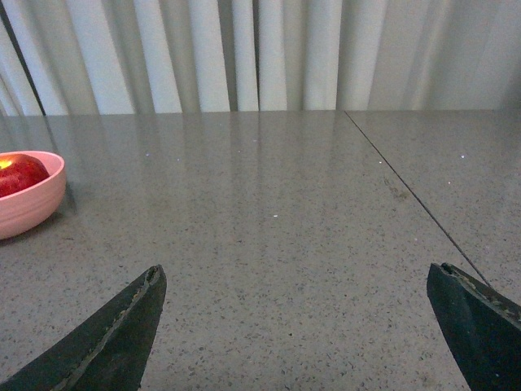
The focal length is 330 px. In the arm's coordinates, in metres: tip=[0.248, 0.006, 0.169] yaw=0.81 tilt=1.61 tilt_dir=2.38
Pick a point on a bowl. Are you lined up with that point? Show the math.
Bowl: at (26, 208)
Spot straight below the gripper: below the image
Gap right in the image: about -0.229 m
Gap up in the image: about 0.180 m
Image right, in the arm's axes = (cos(yaw), sin(yaw)) = (cos(0.81), sin(0.81)) = (0.689, 0.724)
Image up, in the arm's axes = (-sin(yaw), cos(yaw)) = (-0.724, 0.689)
Move = gap right * image right + gap up * image up = -0.229 * (0.689, 0.724) + 0.180 * (-0.724, 0.689) = (-0.288, -0.042) m
Target = tip + move = (0.248, 0.006) + (-0.288, -0.042) = (-0.040, -0.036) m
Length of the move = sqrt((-0.288)^2 + (-0.042)^2) = 0.291 m
Lined up (within 0.02 m)? 0.291 >= 0.02, so no
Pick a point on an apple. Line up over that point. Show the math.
Apple: at (22, 171)
Spot straight below the gripper: below the image
Gap right in the image: about -0.252 m
Gap up in the image: about 0.218 m
Image right, in the arm's axes = (cos(yaw), sin(yaw)) = (cos(0.81), sin(0.81)) = (0.689, 0.724)
Image up, in the arm's axes = (-sin(yaw), cos(yaw)) = (-0.724, 0.689)
Move = gap right * image right + gap up * image up = -0.252 * (0.689, 0.724) + 0.218 * (-0.724, 0.689) = (-0.331, -0.032) m
Target = tip + move = (0.248, 0.006) + (-0.331, -0.032) = (-0.083, -0.026) m
Length of the move = sqrt((-0.331)^2 + (-0.032)^2) = 0.333 m
Lined up to begin with (within 0.02 m)? 0.333 >= 0.02, so no
